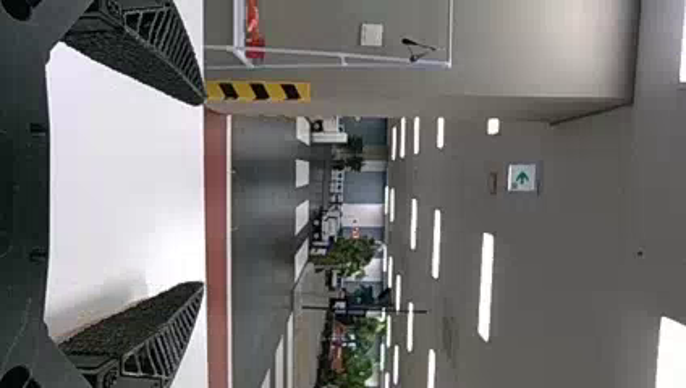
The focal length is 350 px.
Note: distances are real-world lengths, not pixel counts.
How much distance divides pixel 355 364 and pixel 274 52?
34.490 ft

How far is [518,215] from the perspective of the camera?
134.33 inches

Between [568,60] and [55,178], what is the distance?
95.57 inches

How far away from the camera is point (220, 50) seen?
202.7 centimetres

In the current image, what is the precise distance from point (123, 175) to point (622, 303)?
2634 millimetres

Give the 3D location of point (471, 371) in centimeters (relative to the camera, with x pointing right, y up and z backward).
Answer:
(169.2, -235.6, -458.3)

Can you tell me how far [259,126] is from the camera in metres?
4.107

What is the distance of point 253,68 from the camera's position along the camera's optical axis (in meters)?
2.044

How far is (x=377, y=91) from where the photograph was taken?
206.3 cm

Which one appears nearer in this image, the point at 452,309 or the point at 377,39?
the point at 377,39

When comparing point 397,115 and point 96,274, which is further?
point 397,115

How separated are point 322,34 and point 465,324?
4.363 metres

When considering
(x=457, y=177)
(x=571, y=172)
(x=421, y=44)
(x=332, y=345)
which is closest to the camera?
(x=421, y=44)

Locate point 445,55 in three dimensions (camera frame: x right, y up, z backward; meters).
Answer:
(0.596, 0.796, -2.028)

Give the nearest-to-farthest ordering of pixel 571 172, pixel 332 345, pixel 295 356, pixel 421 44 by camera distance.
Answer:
1. pixel 421 44
2. pixel 571 172
3. pixel 295 356
4. pixel 332 345

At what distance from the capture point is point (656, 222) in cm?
184.9

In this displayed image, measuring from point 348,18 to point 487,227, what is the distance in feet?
10.103

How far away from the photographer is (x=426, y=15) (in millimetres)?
2025

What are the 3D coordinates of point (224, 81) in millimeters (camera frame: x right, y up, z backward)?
(-708, 660, -2076)

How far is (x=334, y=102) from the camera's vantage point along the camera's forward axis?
7.462 feet

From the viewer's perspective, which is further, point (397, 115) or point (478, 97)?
point (397, 115)

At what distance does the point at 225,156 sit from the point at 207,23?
47.28 inches

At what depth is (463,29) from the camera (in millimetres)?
2018
